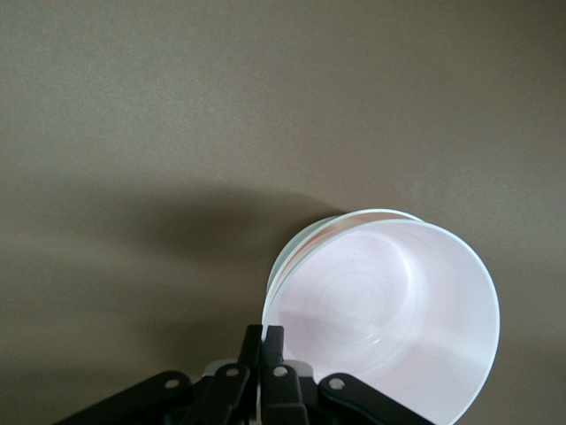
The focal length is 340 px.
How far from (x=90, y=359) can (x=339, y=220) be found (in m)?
0.17

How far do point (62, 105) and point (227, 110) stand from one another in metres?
0.08

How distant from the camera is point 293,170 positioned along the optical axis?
0.21m

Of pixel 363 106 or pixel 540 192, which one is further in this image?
pixel 540 192

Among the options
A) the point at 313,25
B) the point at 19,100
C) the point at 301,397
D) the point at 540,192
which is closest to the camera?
the point at 301,397

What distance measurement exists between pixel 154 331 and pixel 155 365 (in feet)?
0.07

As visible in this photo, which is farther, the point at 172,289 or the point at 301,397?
the point at 172,289

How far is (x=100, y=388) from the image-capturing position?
0.20 metres

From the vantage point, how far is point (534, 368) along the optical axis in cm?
28.9

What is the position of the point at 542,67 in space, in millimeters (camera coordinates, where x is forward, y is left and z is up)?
(237, -179, 104)

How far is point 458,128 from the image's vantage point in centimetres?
23.1

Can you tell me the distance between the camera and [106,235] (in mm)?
187

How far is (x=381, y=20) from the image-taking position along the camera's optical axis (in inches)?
8.02

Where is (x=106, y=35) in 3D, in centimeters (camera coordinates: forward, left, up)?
(17.0, 9.0, 9.0)

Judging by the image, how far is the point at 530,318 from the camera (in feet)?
0.91

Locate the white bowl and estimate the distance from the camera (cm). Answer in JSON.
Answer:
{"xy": [296, 247], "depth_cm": 18.9}

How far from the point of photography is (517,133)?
9.56 inches

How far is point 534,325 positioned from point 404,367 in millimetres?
156
